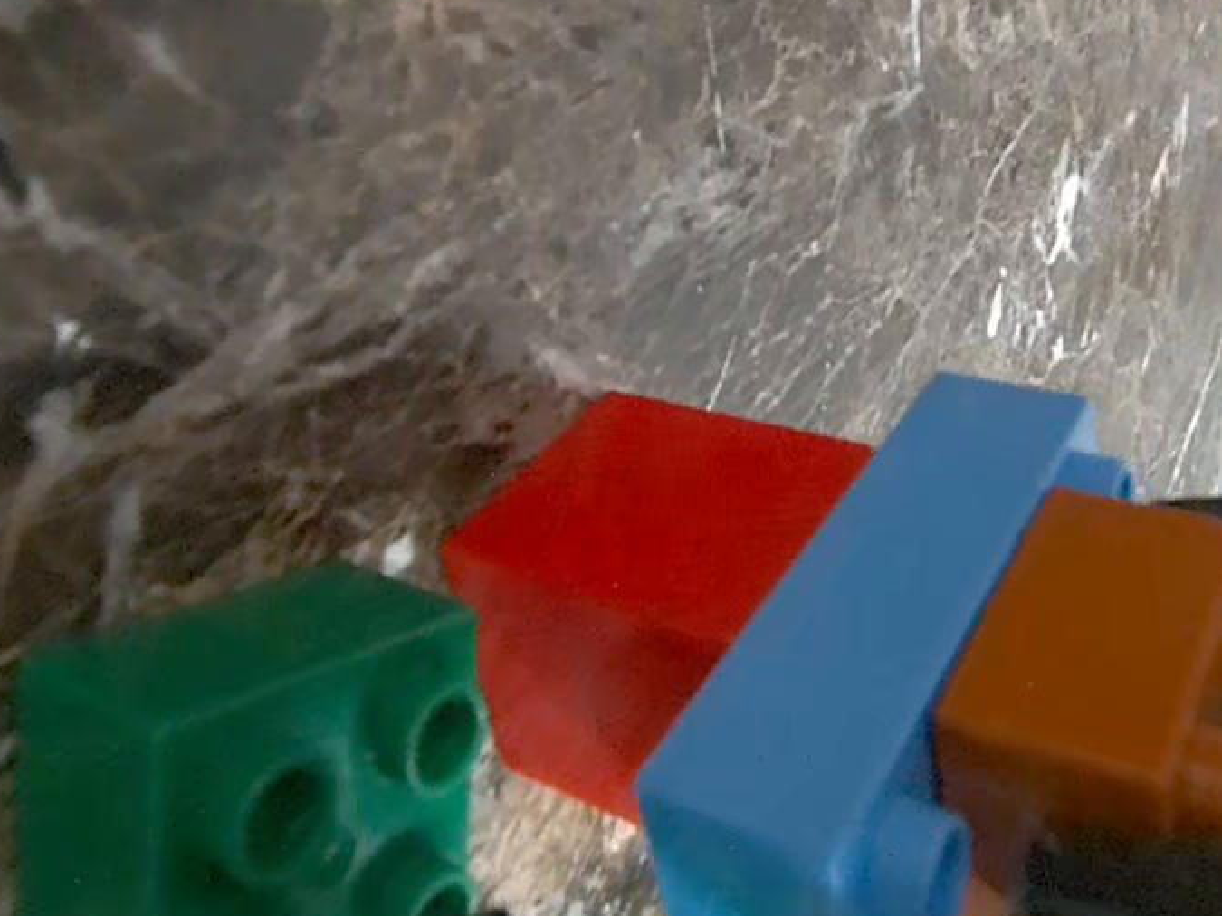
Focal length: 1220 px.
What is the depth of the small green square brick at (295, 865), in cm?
9.4
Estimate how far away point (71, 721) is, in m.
0.09
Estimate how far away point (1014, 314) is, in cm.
28.2
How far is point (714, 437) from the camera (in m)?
0.14
